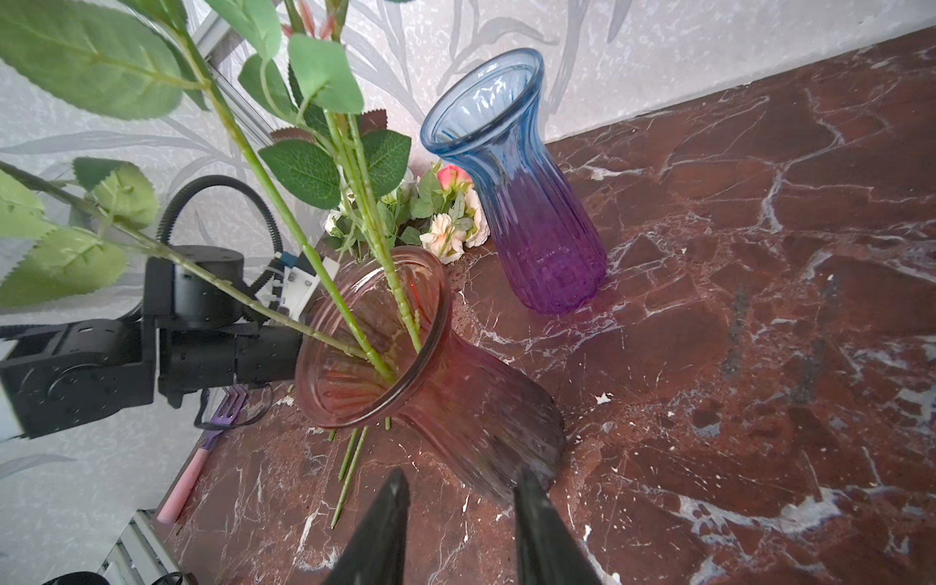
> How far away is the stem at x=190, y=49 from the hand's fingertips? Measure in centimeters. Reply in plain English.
Straight-line range from the fingertips to the stem at x=190, y=49: 16.9 cm.
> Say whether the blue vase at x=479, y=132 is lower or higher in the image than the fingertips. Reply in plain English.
In the image, the blue vase at x=479, y=132 appears higher than the fingertips.
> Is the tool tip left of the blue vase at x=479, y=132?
Yes.
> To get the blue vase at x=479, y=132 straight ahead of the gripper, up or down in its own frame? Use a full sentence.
To aim directly at the blue vase at x=479, y=132, the end effector must shift, in its own frame, up.
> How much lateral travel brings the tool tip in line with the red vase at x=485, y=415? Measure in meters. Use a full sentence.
The arm's lateral step to align the jaws with the red vase at x=485, y=415 is 0.021 m right.
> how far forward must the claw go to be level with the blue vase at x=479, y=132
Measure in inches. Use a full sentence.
The forward distance from the fingertips along the gripper's axis to the blue vase at x=479, y=132 is 7.0 in.
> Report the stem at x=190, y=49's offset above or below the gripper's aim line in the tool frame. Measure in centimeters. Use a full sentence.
The up/down offset of the stem at x=190, y=49 from the tool axis, in the gripper's frame, is 10.9 cm up.
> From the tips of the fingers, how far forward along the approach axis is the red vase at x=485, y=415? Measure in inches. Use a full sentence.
Looking down the gripper's axis, the fingertips are behind the red vase at x=485, y=415 by 3.7 in.
